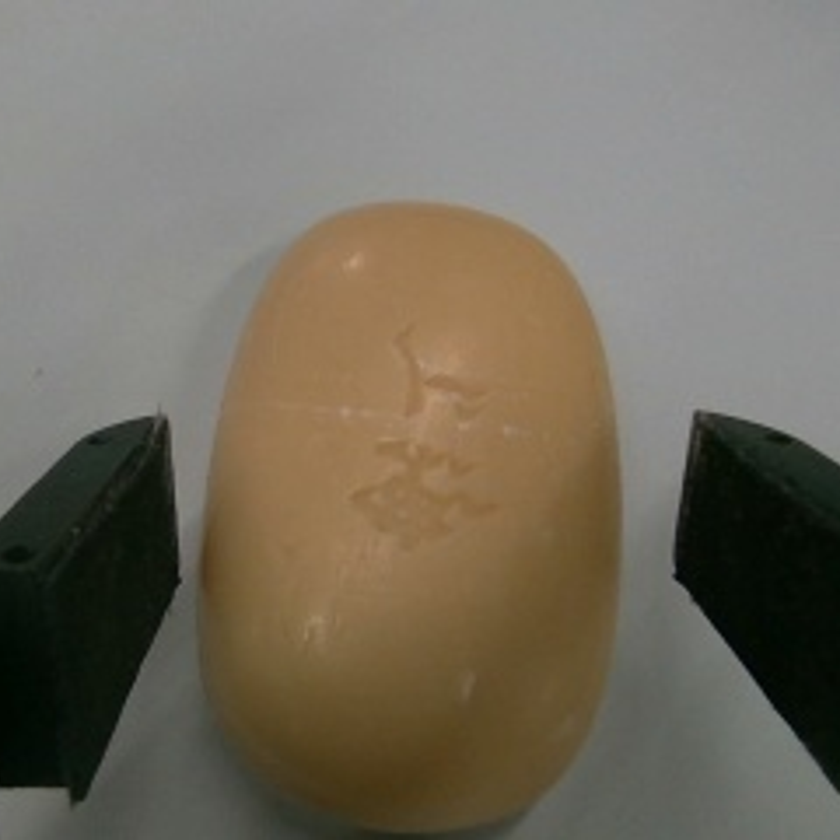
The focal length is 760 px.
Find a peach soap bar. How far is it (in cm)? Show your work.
Location: (411, 509)
Opposite edges: (204, 518), (617, 518)
Size in the image = 617 - 204 = 413 px
True size ~ 5.6 cm
Depth = focal length * true size / size in the image = 760 * 5.6 / 413 = 10.3 cm
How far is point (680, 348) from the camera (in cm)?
13.7
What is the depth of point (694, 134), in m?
0.16
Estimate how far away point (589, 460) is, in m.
0.10
